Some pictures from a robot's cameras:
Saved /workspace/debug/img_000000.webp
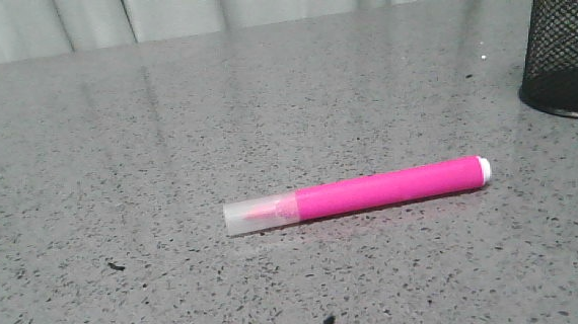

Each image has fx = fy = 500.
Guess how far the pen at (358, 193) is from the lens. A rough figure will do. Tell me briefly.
Somewhere near 23 centimeters.

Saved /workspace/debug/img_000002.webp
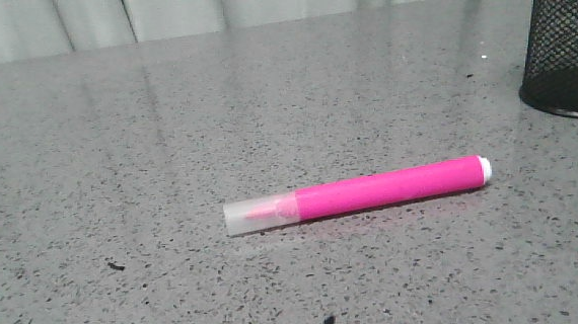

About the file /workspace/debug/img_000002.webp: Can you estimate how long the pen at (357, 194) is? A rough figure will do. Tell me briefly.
13 centimeters, roughly.

